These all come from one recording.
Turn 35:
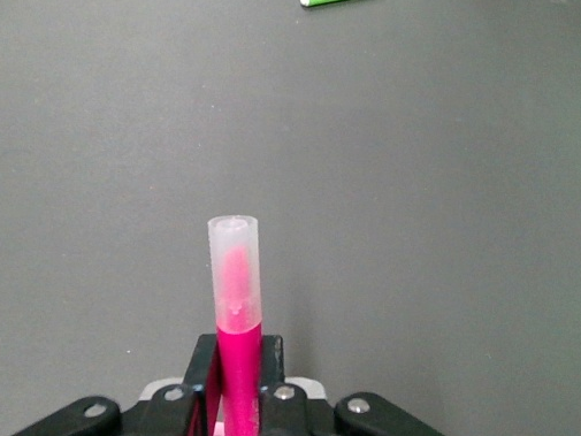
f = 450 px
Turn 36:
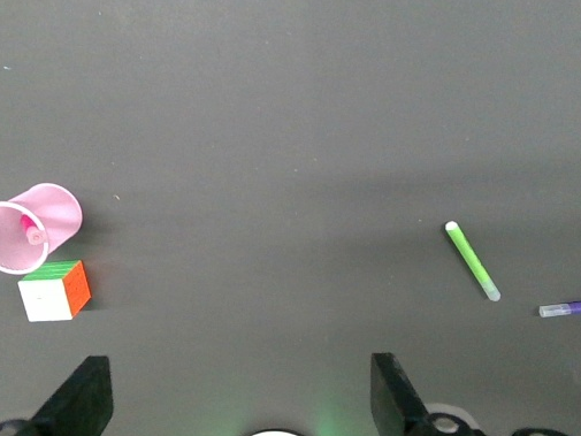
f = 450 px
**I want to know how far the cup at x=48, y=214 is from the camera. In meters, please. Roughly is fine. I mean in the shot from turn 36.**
0.52 meters.

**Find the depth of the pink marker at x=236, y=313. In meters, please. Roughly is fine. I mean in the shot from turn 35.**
0.15 meters.

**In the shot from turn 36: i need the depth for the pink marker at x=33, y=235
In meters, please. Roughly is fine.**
0.53 meters.

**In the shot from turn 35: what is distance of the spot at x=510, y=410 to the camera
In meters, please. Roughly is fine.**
0.31 meters.

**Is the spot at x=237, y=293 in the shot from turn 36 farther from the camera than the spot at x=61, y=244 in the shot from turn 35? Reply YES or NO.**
YES.

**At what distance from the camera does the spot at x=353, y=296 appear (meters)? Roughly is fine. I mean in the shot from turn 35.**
0.34 meters.

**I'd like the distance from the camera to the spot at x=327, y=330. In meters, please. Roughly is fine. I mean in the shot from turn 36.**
0.65 meters.

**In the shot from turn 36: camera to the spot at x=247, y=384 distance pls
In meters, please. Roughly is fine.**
0.68 meters.

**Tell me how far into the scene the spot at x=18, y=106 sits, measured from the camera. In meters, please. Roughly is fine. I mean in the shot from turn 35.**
0.38 meters.

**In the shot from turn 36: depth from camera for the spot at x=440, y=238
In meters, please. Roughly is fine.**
0.60 meters.

